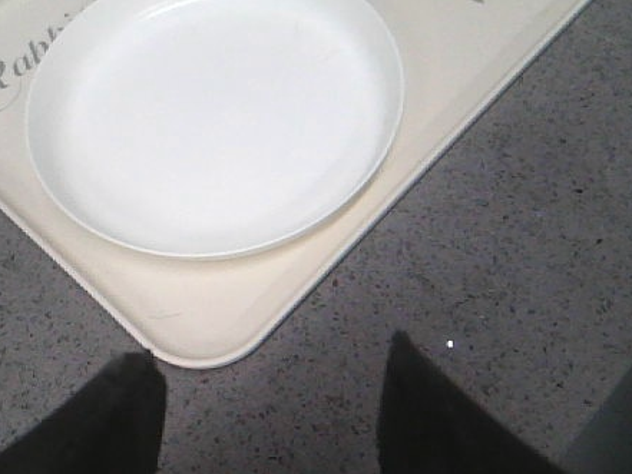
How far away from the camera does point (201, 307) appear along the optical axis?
0.998ft

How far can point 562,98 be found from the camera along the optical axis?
0.351 metres

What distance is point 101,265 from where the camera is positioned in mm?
314

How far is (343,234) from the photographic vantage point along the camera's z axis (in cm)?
31.8

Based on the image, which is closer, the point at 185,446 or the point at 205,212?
the point at 185,446

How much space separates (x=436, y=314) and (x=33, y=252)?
18.6 centimetres

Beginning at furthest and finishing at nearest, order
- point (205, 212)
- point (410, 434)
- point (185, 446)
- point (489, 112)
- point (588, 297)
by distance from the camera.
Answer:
point (489, 112) > point (205, 212) > point (588, 297) > point (185, 446) > point (410, 434)

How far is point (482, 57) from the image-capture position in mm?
366

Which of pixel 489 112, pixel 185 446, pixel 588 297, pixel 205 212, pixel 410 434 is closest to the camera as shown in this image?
pixel 410 434

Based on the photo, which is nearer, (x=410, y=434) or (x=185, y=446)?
(x=410, y=434)

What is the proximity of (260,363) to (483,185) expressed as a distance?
0.131 meters

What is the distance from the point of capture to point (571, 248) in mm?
312

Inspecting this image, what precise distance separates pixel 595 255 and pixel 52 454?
27.4cm

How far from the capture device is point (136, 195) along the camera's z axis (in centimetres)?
33.2

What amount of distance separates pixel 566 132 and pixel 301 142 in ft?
0.409

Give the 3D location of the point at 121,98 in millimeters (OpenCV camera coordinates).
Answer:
(-101, -72, 361)

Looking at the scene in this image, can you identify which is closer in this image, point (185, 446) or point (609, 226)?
point (185, 446)

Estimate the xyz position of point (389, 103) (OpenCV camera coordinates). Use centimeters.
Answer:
(3.5, -6.4, 34.3)

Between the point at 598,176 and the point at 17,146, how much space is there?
0.922 feet

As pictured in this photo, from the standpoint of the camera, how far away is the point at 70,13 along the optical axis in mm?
396

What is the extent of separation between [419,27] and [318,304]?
16.7 cm

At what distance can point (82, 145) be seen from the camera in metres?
0.346

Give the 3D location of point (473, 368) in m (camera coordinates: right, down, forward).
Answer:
(0.063, 0.053, 0.289)
